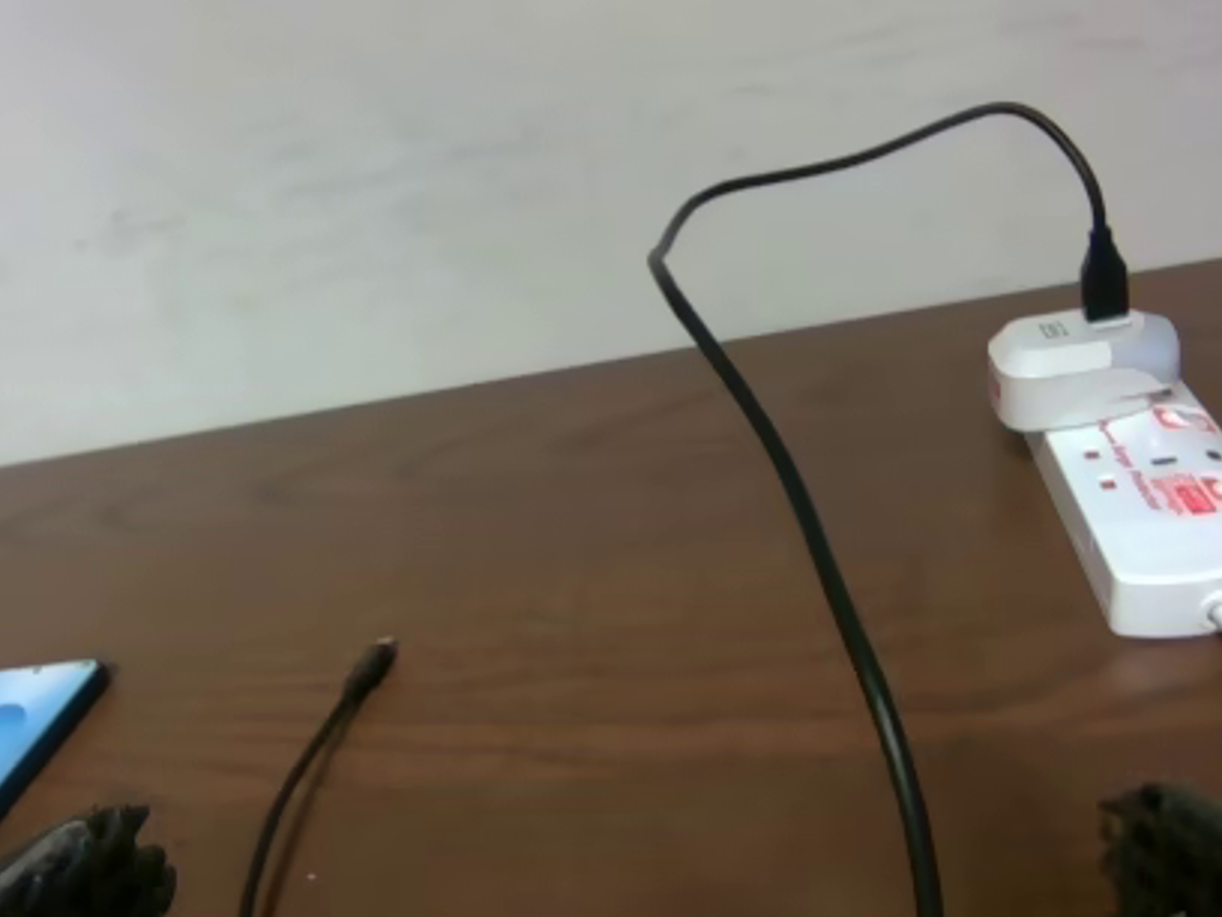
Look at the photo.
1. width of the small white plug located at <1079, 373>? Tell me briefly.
The width of the small white plug located at <1079, 373> is 4.6 cm.
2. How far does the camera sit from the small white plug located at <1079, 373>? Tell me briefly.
The small white plug located at <1079, 373> is at a depth of 37.9 cm.
